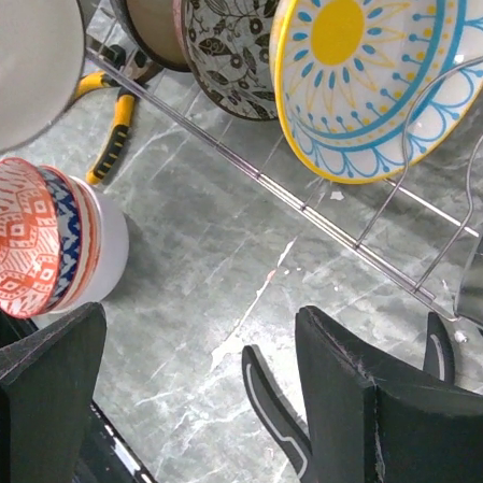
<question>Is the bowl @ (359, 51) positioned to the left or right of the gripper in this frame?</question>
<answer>right</answer>
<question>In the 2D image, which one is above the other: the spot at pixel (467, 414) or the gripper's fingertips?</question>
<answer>the gripper's fingertips</answer>
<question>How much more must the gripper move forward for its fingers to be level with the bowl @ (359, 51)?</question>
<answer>5.3 in</answer>
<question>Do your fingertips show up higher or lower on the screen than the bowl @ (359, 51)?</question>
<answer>lower</answer>
